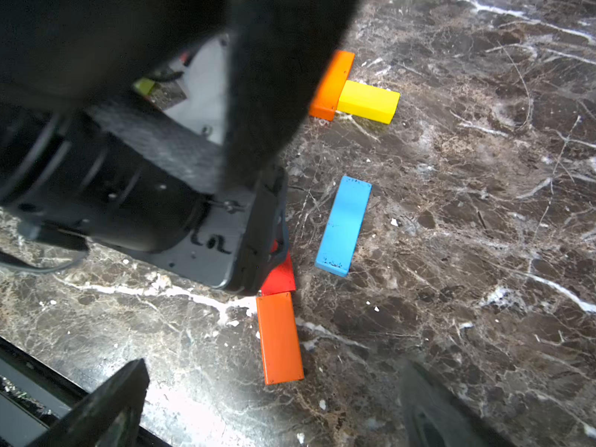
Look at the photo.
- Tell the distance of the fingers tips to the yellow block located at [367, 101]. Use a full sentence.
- The Euclidean distance from the gripper fingertips to the yellow block located at [367, 101] is 273 mm.
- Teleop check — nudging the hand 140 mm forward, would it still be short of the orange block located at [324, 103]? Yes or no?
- Yes
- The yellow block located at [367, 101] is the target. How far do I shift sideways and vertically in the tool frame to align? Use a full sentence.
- The alignment correction needed for the yellow block located at [367, 101] in the gripper's frame is 103 mm right and 83 mm up.
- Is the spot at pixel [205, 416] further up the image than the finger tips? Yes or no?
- No.
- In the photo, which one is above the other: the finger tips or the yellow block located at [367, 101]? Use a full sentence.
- In the photo, the yellow block located at [367, 101] is above the finger tips.
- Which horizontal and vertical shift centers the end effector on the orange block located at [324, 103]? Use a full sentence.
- For the TCP to aim directly at the orange block located at [324, 103], the required in-plane correction is 57 mm right and 81 mm up.
